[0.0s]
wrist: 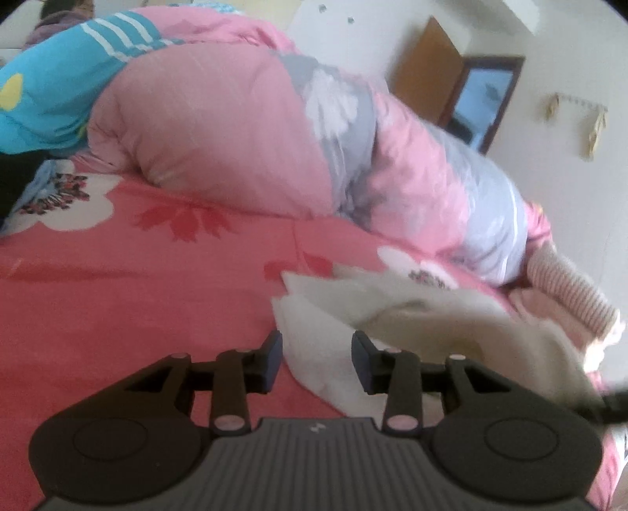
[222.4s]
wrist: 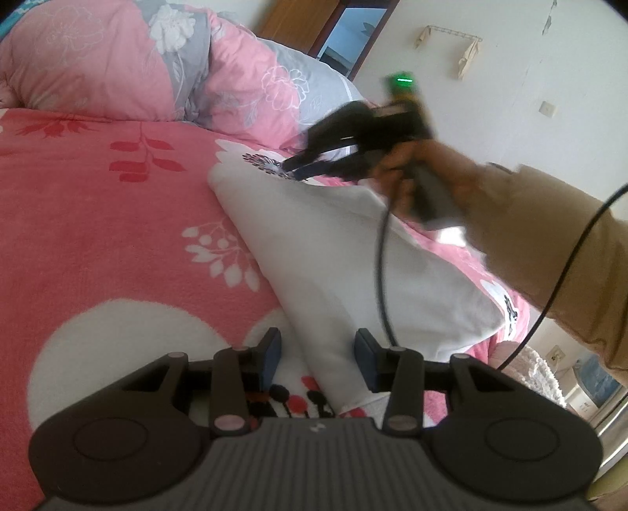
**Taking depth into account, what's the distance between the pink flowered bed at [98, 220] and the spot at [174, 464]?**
7.3 inches

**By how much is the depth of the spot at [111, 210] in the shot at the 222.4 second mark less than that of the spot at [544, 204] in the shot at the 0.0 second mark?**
45.1 inches

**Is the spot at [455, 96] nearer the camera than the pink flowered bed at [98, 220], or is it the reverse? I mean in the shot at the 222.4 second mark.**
the pink flowered bed at [98, 220]

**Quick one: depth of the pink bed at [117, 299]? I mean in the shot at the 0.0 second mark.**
6.9 inches

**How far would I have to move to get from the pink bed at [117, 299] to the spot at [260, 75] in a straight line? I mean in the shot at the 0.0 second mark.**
13.5 inches

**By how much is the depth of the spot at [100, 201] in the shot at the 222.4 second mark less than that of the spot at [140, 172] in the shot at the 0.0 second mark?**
6.8 inches

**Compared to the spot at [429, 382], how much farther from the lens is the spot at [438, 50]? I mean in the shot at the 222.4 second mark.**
51.6 inches

